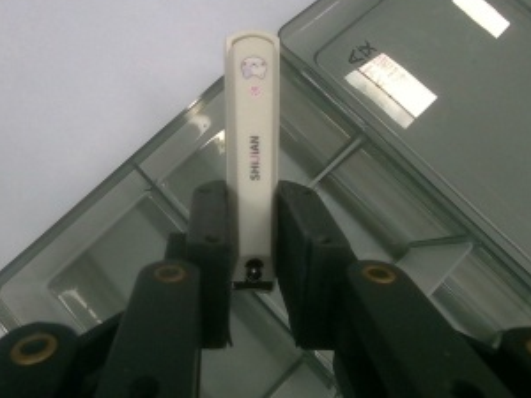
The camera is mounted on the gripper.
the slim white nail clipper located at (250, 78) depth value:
8.4cm
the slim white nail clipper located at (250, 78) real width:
1.1cm
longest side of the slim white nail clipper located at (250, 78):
5.8cm
